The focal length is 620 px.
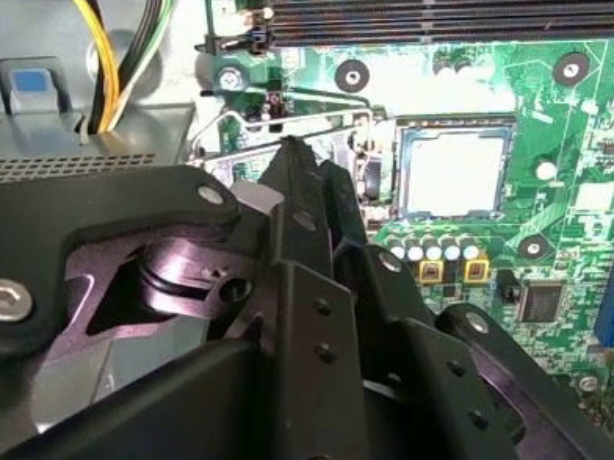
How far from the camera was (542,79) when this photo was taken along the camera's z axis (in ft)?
0.726

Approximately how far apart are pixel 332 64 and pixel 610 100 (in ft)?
0.326

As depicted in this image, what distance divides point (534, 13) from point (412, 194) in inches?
2.97

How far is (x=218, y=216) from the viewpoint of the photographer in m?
0.109

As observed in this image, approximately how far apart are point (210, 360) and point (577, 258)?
21.8 cm

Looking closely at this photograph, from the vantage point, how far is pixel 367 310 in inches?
4.74

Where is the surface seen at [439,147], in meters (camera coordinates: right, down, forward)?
(0.048, -0.030, 0.231)

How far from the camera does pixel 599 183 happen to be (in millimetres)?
245

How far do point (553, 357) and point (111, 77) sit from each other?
0.231 metres

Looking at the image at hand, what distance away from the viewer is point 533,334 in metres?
0.287

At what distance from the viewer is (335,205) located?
15.1 cm

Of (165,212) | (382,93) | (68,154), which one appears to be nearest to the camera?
(165,212)

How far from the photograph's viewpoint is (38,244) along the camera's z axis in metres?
0.080

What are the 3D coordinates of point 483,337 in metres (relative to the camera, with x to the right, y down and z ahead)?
(0.034, 0.021, 0.123)

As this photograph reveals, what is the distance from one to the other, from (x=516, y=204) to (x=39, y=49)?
19.1 cm

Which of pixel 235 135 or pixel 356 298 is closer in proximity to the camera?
pixel 356 298

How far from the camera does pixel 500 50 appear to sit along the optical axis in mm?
216

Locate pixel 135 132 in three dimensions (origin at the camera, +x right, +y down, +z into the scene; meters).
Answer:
(-0.061, -0.035, 0.217)

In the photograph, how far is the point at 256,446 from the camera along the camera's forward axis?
0.237 feet

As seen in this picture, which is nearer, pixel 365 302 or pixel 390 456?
pixel 390 456

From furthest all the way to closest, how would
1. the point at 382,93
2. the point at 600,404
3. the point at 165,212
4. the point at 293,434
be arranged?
1. the point at 600,404
2. the point at 382,93
3. the point at 165,212
4. the point at 293,434

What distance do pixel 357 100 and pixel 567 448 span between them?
14.8cm

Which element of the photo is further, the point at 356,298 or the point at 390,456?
the point at 356,298
